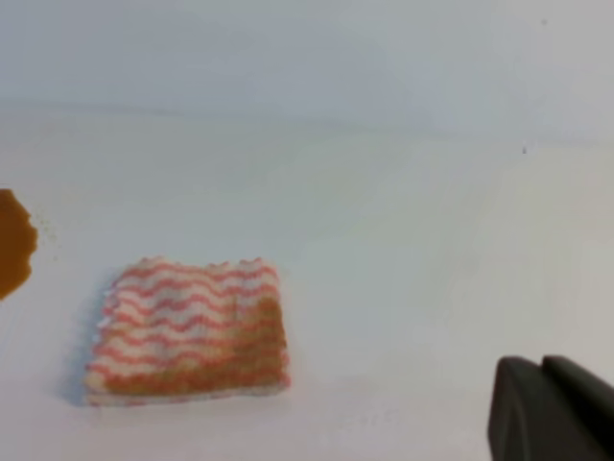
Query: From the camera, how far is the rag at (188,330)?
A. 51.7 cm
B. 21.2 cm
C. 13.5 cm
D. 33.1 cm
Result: D
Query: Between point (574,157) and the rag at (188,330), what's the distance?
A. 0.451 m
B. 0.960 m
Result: A
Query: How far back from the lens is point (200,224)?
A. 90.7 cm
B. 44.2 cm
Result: B
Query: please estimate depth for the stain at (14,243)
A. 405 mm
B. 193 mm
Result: A
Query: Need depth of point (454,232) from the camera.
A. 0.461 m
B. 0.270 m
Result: A
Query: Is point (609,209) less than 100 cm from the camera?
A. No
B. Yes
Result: B
